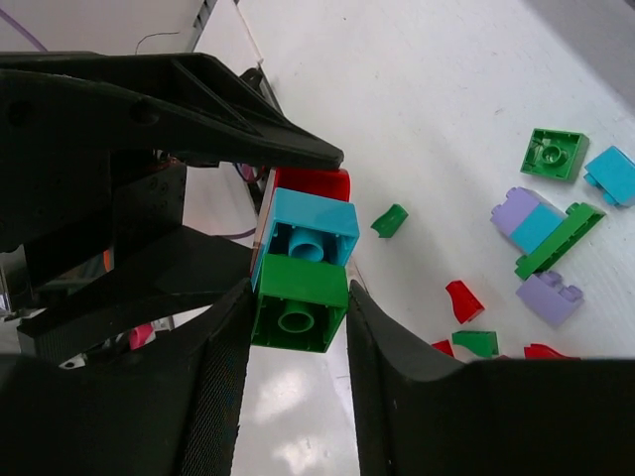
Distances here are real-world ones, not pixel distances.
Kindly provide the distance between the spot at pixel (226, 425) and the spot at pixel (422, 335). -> 29.9 cm
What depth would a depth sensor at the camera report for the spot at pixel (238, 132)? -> 14.3 cm
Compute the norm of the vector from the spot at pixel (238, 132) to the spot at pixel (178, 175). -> 7.1 cm
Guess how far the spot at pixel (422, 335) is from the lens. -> 36.7 cm
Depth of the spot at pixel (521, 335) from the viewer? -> 30.2 cm
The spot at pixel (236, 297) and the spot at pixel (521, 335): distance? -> 26.5 cm
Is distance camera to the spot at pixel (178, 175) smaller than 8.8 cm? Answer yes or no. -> no
